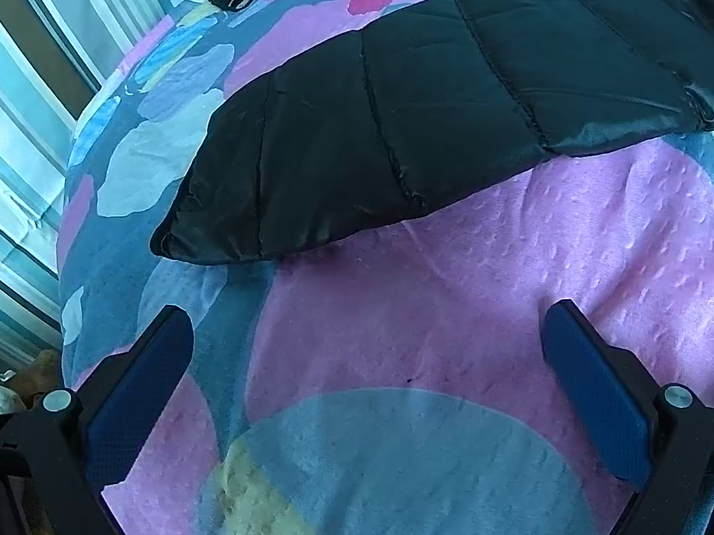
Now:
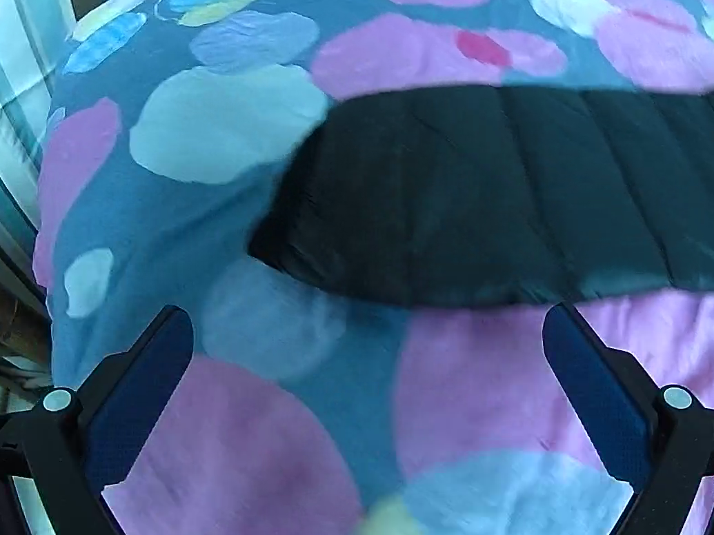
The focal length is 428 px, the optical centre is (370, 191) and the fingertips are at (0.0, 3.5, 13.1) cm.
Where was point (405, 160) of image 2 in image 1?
[262, 130]
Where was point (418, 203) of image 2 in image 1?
[272, 163]
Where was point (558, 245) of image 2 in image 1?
[393, 154]
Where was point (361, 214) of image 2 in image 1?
[225, 190]
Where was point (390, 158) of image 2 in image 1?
[251, 134]
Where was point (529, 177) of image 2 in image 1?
[375, 97]
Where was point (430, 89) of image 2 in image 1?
[294, 59]
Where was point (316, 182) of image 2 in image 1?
[196, 177]
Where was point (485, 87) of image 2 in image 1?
[346, 34]
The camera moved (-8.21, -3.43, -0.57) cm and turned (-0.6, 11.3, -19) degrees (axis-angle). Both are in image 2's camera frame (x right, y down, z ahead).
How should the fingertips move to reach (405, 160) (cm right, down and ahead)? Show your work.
Same point in image 1: (262, 130)
Lens distortion: small
With the camera's turn undone = (262, 130) rotated by (0.6, -11.3, 19) degrees = (197, 73)
Shift in x = 197 - 405 = -208 px
Pixels from centre = 197 - 370 = -173 px
Depth = (focal length * move right - pixels from centre * move ahead) / shift = (428 * (-8.21) - (-173) * (-0.57)) / (-208) = (-3513.88 - 98.61) / (-208) = -3612.49 / (-208) = 17.4 cm
Right of the camera = (x - centre x) * depth / focal length = (405 - 370) * 17.4 / 428 = 1.4 cm
Down from the camera = (y - centre y) * depth / focal length = (160 - 191) * 17.4 / 428 = -1.3 cm
Offset = (right, down, depth) - fingertips = (1.4, -1.3, 17.4) - (0.0, 3.5, 13.1) = (1.4, -4.8, 4.3) cm
Between the fingers? no
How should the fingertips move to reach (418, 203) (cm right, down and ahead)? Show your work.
Same point in image 1: (272, 163)
Lens distortion: small
With the camera's turn undone = (272, 163) rotated by (0.6, -11.3, 19) degrees = (196, 110)
Shift in x = 196 - 418 = -222 px
Pixels from centre = 196 - 370 = -174 px
Depth = (focal length * move right - pixels from centre * move ahead) / shift = (428 * (-8.21) - (-174) * (-0.57)) / (-222) = (-3513.88 - 99.18) / (-222) = -3613.06 / (-222) = 16.3 cm
Right of the camera = (x - centre x) * depth / focal length = (418 - 370) * 16.3 / 428 = 1.8 cm
Down from the camera = (y - centre y) * depth / focal length = (203 - 191) * 16.3 / 428 = 0.5 cm
Offset = (right, down, depth) - fingertips = (1.8, 0.5, 16.3) - (0.0, 3.5, 13.1) = (1.8, -3.0, 3.2) cm
Between the fingers? no
